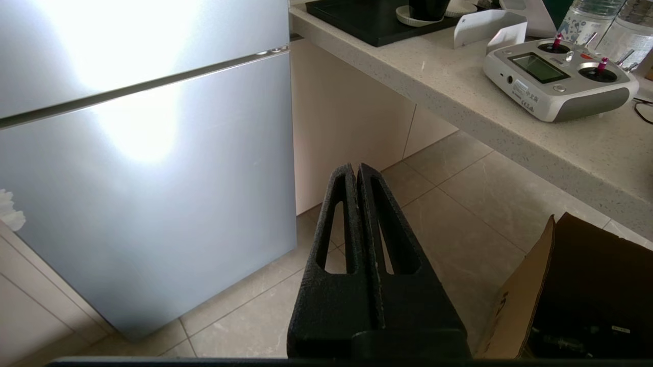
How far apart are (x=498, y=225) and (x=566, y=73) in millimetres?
1024

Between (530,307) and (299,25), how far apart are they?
847 mm

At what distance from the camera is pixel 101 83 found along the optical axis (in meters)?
0.562

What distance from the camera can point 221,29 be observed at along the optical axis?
62.9 centimetres

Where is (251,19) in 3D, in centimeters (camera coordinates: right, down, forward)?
(-14.6, -32.7, 65.3)

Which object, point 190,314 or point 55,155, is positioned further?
point 190,314

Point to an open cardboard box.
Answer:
[561,290]

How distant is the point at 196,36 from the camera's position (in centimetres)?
61.1

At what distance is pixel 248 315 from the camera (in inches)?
43.86

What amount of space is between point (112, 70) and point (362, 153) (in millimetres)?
901

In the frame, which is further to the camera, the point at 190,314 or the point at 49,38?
the point at 190,314

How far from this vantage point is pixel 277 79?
0.775 metres

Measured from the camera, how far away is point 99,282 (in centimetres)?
80.5

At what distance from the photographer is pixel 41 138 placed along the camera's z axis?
0.557 m

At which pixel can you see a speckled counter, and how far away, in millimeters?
(459, 107), 507 millimeters

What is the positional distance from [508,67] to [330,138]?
0.687 m

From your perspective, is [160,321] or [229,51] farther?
[160,321]

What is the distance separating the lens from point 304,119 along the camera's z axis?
101.0cm

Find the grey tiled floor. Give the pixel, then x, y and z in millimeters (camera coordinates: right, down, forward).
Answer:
(459, 203), at (589, 81, 1459)

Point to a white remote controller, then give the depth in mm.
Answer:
[555,79], 471 mm

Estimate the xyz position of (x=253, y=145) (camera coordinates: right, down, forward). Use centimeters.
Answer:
(-18.2, -10.1, 84.7)
